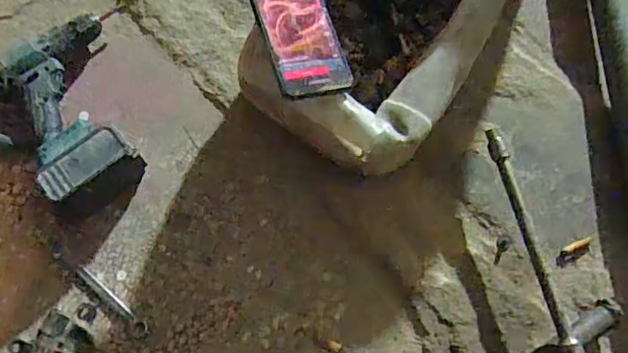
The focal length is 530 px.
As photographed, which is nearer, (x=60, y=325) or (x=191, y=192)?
(x=60, y=325)

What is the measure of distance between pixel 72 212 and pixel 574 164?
0.628 meters

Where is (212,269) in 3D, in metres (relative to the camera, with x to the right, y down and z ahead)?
(-0.122, 0.111, 0.631)

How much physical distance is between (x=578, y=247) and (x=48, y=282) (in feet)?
2.081

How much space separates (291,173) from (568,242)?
0.346 m

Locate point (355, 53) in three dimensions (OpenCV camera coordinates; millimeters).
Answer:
(53, -158, 686)

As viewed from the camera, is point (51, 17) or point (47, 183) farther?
point (51, 17)

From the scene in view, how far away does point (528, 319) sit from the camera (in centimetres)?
63.1

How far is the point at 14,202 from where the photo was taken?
2.097ft

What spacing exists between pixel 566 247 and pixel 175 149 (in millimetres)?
495

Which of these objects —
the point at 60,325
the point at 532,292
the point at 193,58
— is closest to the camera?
the point at 60,325

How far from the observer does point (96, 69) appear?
2.284 feet

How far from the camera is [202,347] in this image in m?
0.606

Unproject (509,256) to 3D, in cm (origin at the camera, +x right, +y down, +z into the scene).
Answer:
(23.4, 9.5, 65.3)

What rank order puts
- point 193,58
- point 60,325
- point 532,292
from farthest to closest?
point 193,58
point 532,292
point 60,325

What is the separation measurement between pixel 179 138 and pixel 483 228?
1.304 feet

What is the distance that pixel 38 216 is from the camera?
0.635 metres

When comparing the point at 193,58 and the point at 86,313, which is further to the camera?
the point at 193,58

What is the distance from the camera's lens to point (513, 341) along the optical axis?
623mm

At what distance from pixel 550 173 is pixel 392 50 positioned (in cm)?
25.3

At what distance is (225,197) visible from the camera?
0.652 meters

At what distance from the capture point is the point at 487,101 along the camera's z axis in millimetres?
709

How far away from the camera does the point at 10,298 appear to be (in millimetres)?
605
